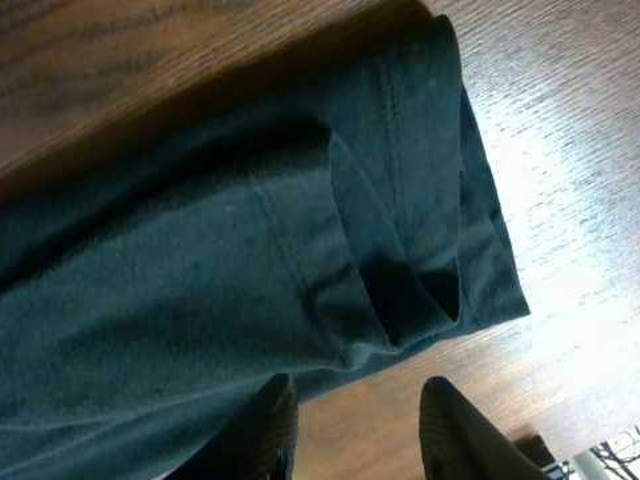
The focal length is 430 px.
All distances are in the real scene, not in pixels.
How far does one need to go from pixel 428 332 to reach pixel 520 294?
5.2 centimetres

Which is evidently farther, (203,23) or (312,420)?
(312,420)

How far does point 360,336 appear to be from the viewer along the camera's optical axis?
0.18m

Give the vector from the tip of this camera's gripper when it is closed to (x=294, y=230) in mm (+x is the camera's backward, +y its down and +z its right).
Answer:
(-60, -38, -17)

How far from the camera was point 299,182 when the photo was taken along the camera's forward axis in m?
0.14

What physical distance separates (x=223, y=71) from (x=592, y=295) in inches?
8.40

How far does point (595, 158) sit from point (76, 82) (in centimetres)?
19.3

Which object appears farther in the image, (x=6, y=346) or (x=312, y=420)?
(x=312, y=420)

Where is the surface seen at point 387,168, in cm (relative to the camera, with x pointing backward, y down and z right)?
(-14.8, -2.5, 2.4)

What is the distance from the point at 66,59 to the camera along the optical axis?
128 millimetres

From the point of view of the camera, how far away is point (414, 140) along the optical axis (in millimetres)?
142

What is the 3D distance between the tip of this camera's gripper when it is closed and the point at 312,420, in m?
0.16

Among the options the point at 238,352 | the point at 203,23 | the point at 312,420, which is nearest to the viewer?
the point at 203,23

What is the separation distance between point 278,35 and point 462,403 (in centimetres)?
11.4

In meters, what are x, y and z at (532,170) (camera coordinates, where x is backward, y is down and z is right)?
(-0.172, -0.029, 0.088)

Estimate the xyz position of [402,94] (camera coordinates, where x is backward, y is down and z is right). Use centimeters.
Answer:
(-13.4, -4.6, 2.6)

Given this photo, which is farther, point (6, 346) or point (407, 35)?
point (6, 346)

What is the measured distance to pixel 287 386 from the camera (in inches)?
3.47

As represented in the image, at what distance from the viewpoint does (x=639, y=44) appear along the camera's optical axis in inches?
5.88

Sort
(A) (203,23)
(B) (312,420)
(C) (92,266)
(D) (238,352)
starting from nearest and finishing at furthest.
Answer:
(A) (203,23), (C) (92,266), (D) (238,352), (B) (312,420)

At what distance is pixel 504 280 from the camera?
0.623ft

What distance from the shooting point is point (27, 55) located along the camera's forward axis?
0.415ft

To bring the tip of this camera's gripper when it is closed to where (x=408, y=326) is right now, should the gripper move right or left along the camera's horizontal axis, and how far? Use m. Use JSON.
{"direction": "right", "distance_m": 0.029}

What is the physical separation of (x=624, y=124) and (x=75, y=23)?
0.20 metres

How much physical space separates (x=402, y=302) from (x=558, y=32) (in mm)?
115

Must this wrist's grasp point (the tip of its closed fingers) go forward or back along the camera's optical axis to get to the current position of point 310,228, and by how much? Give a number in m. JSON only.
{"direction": "forward", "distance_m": 0.061}

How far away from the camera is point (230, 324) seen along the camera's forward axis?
174 mm
